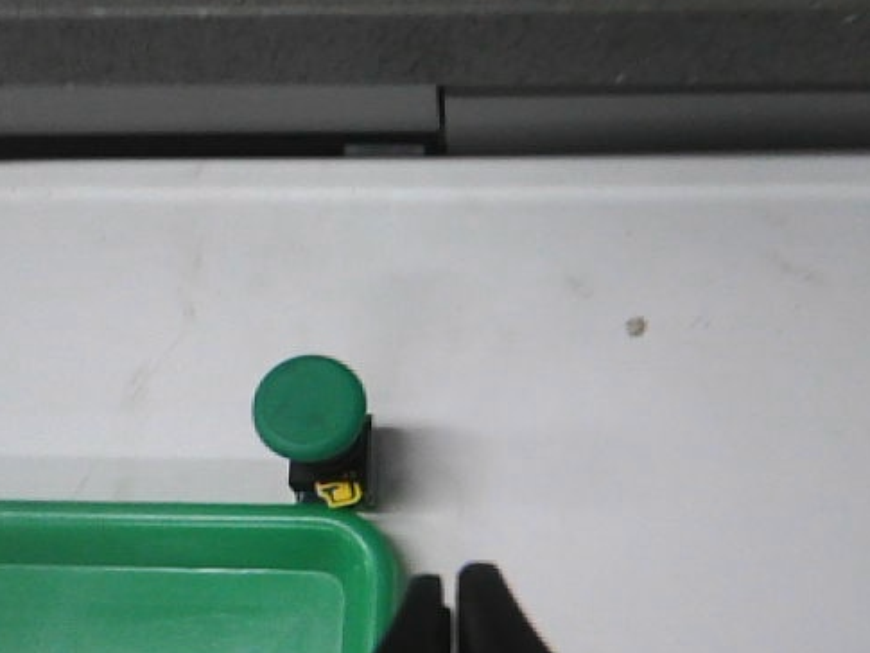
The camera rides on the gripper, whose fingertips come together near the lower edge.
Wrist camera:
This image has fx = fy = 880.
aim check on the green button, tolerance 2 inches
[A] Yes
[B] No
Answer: B
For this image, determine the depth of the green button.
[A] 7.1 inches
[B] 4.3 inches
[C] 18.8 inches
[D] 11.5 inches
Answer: D
